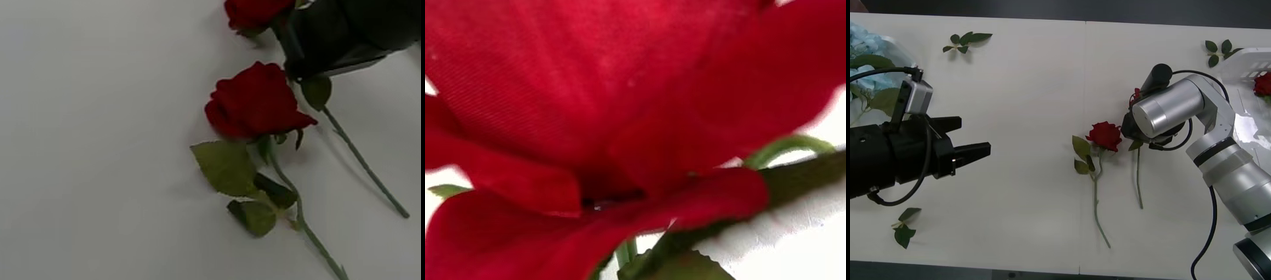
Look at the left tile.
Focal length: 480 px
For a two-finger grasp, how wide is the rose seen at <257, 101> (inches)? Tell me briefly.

It's about 3.1 inches across.

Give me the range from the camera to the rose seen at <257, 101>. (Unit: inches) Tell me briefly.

16.3 inches or so.

